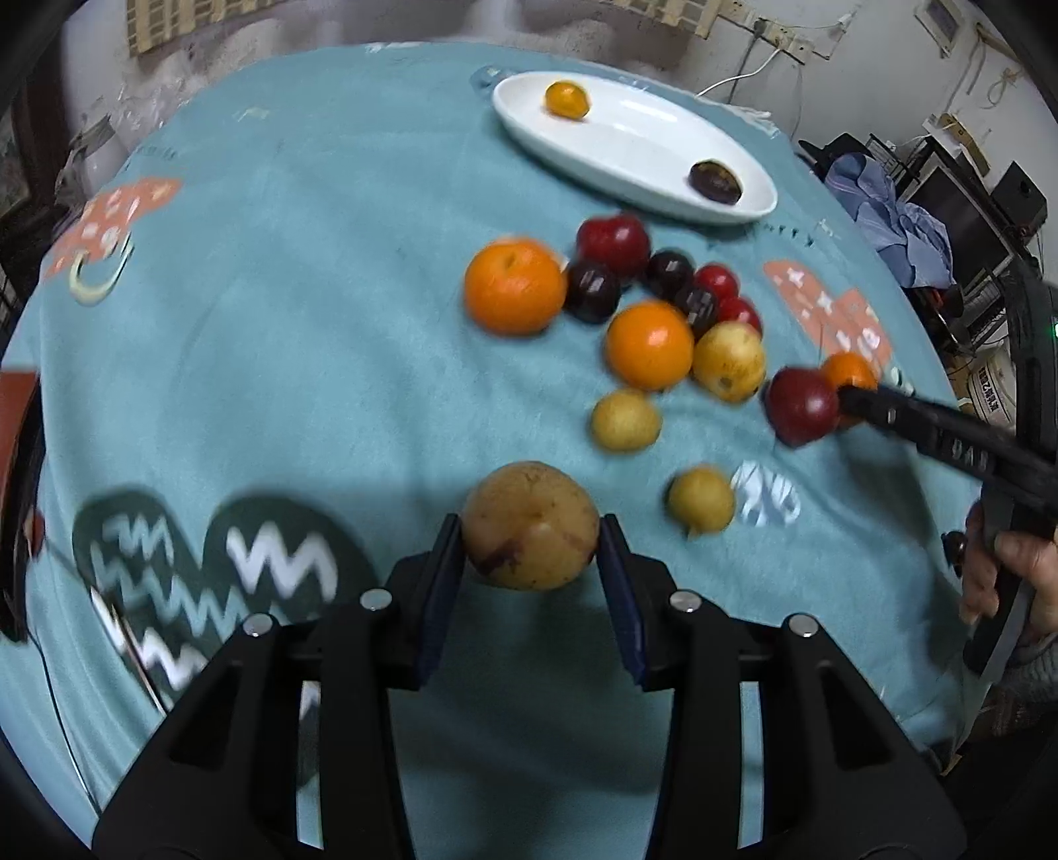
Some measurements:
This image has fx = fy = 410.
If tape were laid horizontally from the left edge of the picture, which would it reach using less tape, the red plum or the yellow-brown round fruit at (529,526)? the yellow-brown round fruit
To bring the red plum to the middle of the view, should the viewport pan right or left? right
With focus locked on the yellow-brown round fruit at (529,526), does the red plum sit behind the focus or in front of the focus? behind the focus
